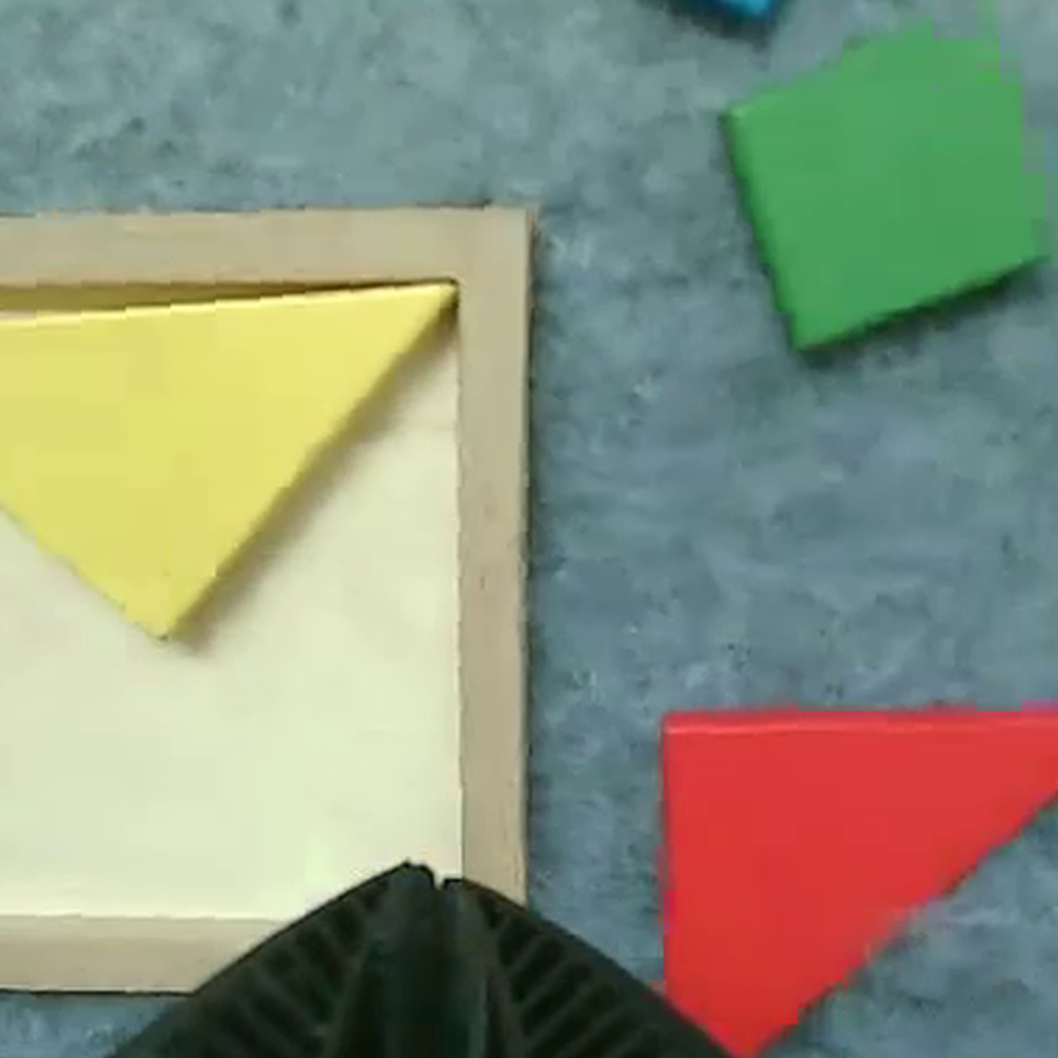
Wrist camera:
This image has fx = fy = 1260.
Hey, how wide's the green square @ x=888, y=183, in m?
Maybe 0.036 meters.

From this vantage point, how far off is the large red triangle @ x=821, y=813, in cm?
It's about 18.7 centimeters away.

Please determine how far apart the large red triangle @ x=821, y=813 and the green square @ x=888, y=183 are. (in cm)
~8.8 centimeters

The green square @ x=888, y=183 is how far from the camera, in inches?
The depth is 6.6 inches.

